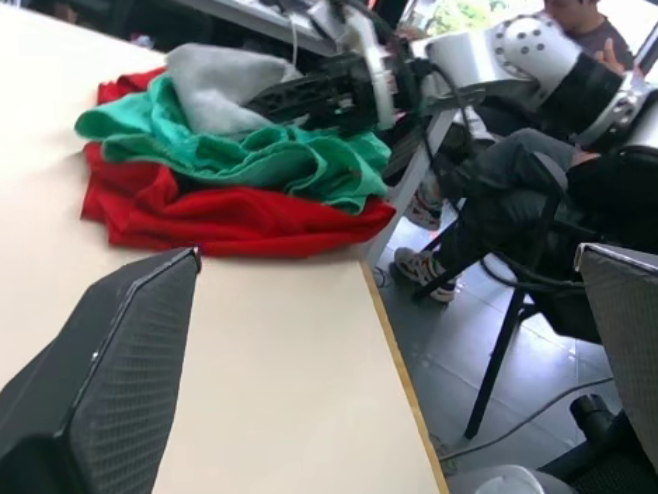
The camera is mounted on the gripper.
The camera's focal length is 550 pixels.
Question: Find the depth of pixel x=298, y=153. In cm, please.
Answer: 36.6 cm

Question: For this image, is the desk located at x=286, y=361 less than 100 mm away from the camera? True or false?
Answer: false

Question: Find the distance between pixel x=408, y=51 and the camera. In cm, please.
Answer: 43.0 cm

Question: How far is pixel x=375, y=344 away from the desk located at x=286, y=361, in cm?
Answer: 6.4 cm

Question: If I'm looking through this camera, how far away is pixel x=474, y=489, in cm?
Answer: 41.8 cm

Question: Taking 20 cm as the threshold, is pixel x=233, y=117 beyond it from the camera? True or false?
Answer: true

